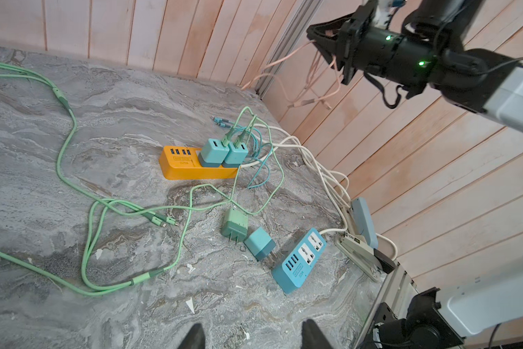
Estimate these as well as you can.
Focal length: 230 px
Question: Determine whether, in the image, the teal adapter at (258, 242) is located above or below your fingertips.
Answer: above

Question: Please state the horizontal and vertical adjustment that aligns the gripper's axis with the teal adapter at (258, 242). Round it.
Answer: right 0.01 m and down 0.16 m

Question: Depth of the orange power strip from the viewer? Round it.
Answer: 0.40 m

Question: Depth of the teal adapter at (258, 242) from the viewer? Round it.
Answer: 0.40 m

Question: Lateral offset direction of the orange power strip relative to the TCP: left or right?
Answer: left

